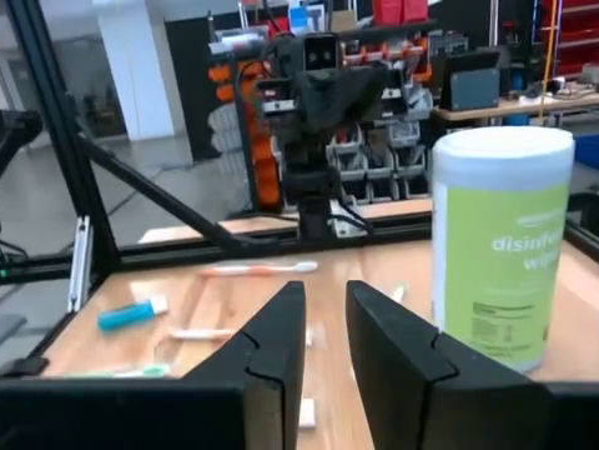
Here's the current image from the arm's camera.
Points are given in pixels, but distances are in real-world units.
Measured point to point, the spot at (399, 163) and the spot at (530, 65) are 90.3 centimetres apart.
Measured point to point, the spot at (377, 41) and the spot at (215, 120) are 119.1 centimetres apart.
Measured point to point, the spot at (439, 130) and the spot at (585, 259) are 179.6 centimetres apart.
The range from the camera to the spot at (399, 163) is 226.7 centimetres.
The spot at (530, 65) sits 226.5 centimetres from the camera.
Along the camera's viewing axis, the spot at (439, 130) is 221.2 centimetres out.
